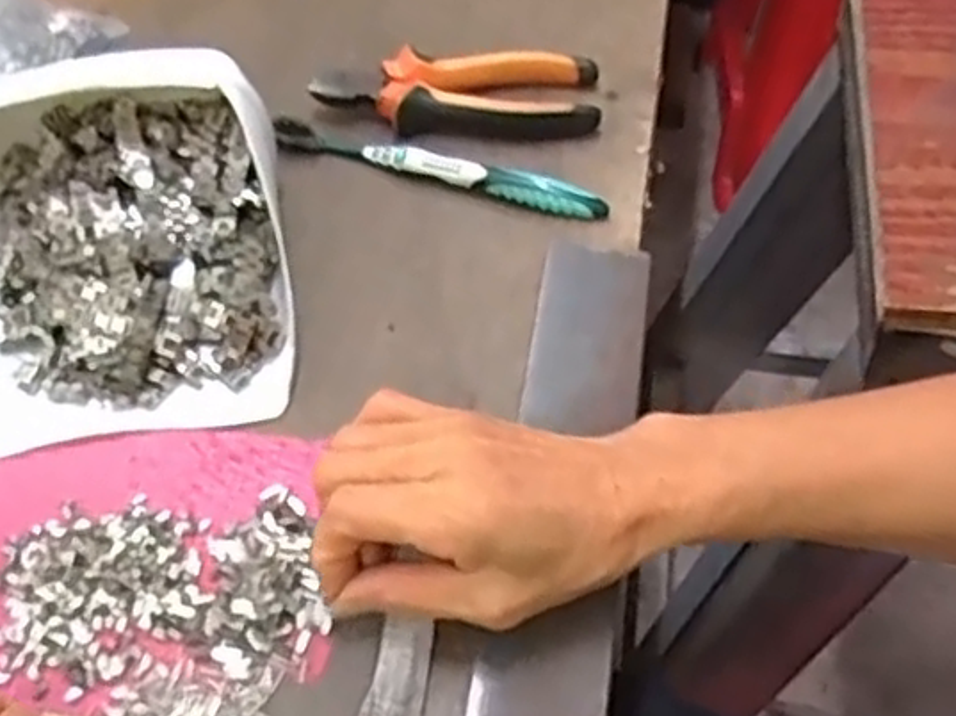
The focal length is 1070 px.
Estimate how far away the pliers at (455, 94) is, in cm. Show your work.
Opposite edges: (311, 96), (599, 107)
Actual span across the view ≈ 15.6 cm
Span in the image = √((599 − 311)² + (107 − 96)²) = 288 px
Distance from the camera = focal length × actual span ÷ span in the image = 1070 × 15.6 ÷ 288 = 58.0 cm
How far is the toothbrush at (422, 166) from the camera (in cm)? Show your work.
Opposite edges: (274, 128), (610, 211)
Actual span across the view ≈ 17.8 cm
Span in the image = √((610 − 274)² + (211 − 128)²) = 346 px
Distance from the camera = focal length × actual span ÷ span in the image = 1070 × 17.8 ÷ 346 = 55.0 cm
